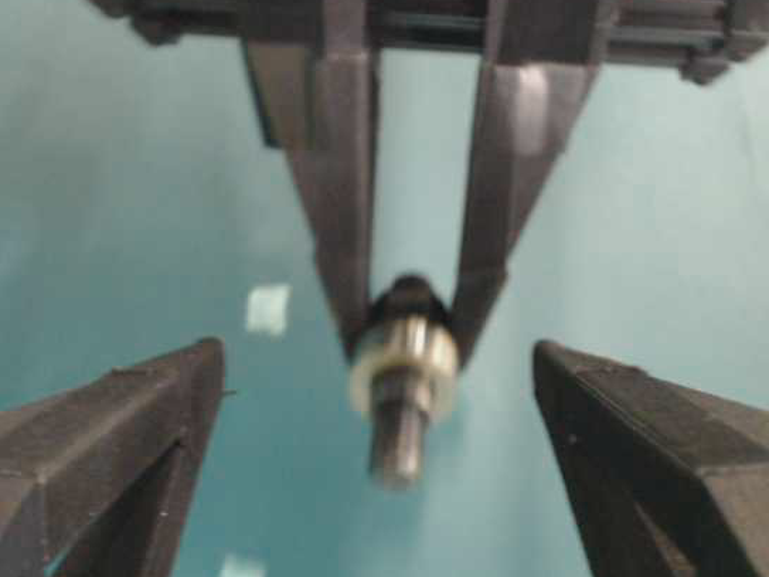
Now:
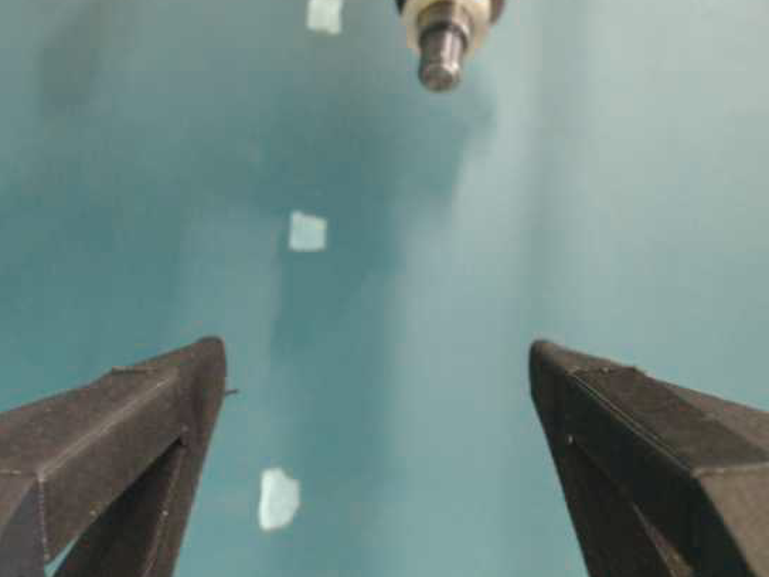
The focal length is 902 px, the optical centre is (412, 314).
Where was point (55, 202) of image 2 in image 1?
out of view
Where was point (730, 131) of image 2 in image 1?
hidden
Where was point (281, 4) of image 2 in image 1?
[215, 300]
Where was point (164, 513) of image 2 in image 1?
on the gripper
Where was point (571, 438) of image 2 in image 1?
on the gripper
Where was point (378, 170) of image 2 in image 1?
[329, 506]
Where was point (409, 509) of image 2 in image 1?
out of view
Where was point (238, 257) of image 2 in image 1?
out of view
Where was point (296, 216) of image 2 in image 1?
[227, 573]
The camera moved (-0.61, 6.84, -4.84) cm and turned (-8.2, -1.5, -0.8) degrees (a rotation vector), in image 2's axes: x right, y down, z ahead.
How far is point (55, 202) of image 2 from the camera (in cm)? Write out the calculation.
In image 1: out of view, so can't triangulate
Depth ≈ 29.7 cm
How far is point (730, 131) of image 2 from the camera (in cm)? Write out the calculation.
In image 1: hidden, so can't triangulate
Depth ≈ 34.8 cm
